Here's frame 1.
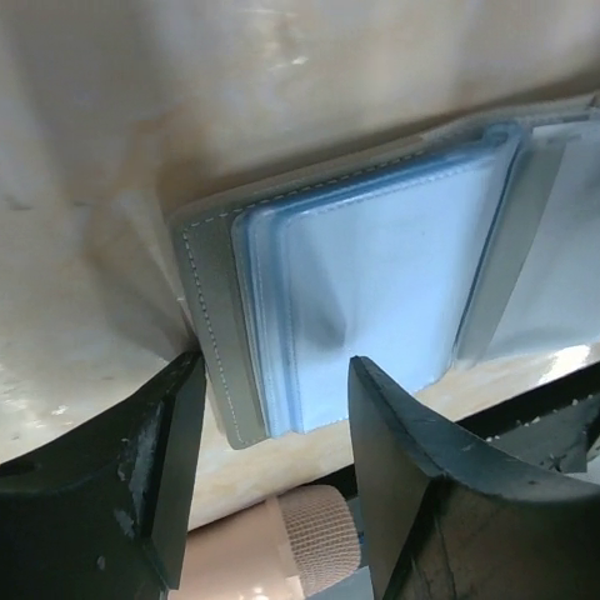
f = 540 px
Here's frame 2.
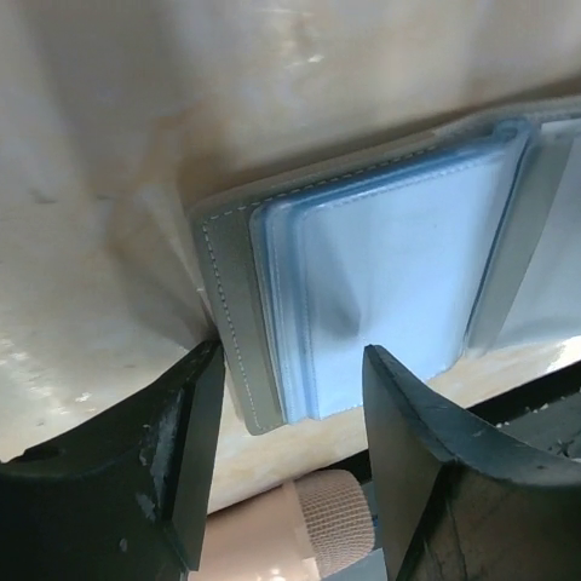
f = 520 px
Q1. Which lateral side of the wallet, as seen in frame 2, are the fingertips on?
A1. left

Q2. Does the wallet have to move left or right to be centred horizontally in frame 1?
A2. left

